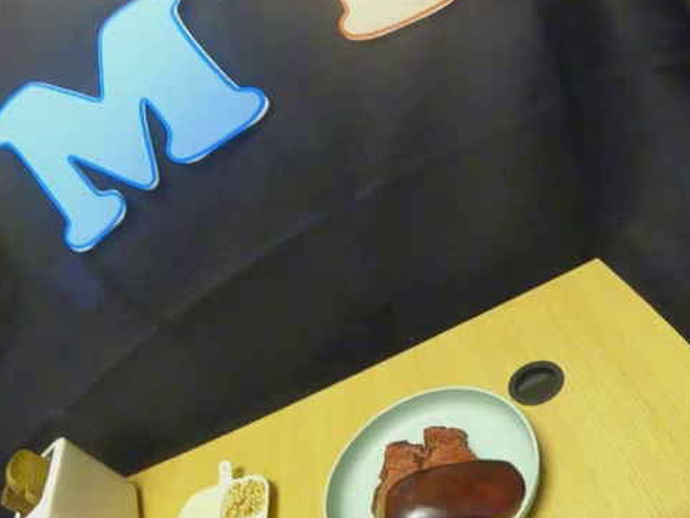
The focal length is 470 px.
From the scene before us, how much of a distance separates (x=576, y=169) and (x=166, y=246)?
0.550m

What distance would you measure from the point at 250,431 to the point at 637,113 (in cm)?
69.5

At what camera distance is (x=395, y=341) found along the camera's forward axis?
25.57 inches

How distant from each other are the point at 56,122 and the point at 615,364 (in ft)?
2.444

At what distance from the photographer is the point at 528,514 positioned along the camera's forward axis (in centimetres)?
27.3

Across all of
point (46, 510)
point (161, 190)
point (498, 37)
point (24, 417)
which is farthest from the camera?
point (24, 417)

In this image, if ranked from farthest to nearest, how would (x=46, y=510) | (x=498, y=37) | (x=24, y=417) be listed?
1. (x=24, y=417)
2. (x=498, y=37)
3. (x=46, y=510)

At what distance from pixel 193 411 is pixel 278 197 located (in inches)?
16.19

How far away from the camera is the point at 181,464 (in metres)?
0.587

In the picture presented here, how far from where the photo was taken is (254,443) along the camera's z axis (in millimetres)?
544

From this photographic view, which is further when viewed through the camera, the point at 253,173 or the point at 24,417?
the point at 24,417

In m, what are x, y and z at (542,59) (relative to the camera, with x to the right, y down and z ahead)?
(0.228, -0.296, 0.487)

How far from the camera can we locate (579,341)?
1.322 feet

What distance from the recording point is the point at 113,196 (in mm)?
565

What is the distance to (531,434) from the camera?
306 mm

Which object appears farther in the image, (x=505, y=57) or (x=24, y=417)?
(x=24, y=417)

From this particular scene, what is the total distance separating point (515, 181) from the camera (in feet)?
1.824

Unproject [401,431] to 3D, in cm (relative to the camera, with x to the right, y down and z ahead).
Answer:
(5.2, 18.7, 41.3)

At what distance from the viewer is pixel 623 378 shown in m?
0.334

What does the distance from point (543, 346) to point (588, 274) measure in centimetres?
13.1

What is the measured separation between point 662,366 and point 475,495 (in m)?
0.357

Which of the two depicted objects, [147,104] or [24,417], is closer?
[147,104]

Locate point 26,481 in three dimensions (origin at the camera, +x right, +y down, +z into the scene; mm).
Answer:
(-430, 286, 421)
